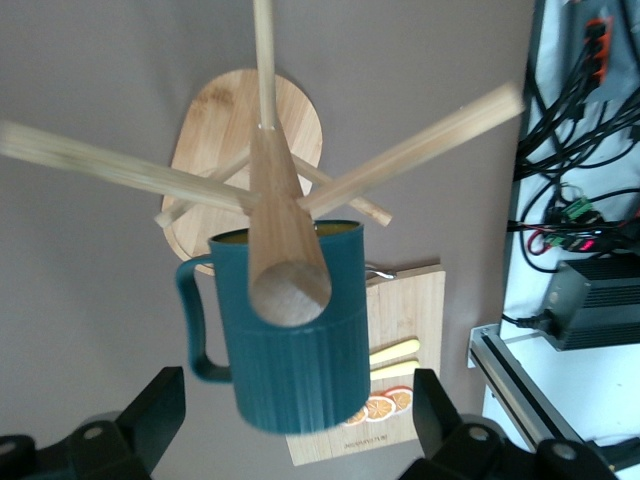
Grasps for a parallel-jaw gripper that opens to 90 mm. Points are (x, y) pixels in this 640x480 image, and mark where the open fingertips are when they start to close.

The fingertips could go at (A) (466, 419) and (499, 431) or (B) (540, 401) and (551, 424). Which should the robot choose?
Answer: B

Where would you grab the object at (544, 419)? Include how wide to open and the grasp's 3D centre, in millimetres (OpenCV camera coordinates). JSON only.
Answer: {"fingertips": [[507, 429], [572, 404]], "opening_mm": 80, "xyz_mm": [249, 199, 442]}

